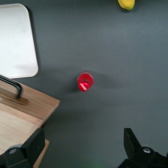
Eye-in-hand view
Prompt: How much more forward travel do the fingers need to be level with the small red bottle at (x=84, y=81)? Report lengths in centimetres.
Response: About 28.4 cm.

